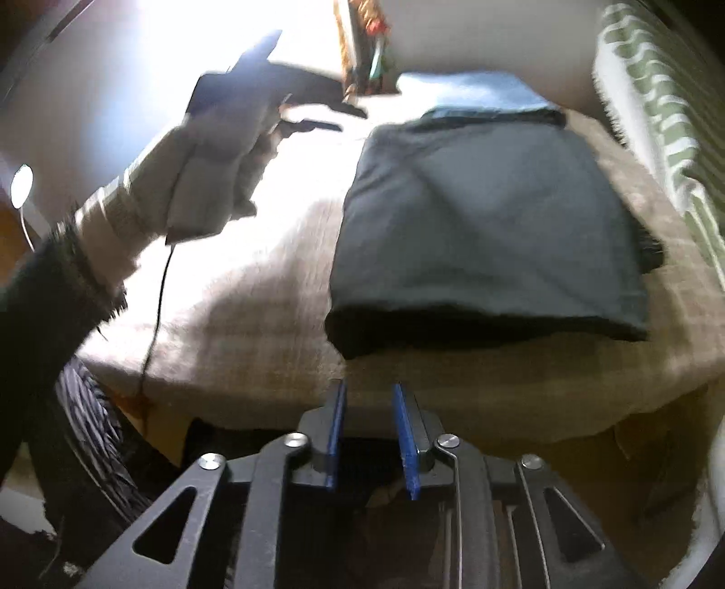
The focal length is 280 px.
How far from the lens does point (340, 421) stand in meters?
0.10

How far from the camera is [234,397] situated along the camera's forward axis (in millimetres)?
198

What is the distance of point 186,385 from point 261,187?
0.25 metres

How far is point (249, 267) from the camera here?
0.813ft

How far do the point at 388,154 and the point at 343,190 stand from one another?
62mm

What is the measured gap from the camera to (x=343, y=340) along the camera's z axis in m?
0.18

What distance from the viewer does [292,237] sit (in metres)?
0.25

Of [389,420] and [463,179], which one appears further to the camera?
[463,179]

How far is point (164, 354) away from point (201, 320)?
5.9 cm

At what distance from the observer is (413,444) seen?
81 mm

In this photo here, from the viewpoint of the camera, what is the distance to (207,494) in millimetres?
55

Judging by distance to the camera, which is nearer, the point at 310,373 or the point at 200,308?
the point at 310,373

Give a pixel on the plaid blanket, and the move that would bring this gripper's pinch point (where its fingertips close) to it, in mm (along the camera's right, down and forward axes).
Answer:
(254, 326), offset (-90, -25, 88)

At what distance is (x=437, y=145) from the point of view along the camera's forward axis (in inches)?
9.89

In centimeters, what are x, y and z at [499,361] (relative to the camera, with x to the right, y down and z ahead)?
(9.2, 3.3, 17.0)

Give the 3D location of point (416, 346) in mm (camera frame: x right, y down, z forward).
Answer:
(36, 22, 183)

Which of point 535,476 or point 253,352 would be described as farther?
point 253,352

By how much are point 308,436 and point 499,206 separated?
203 millimetres
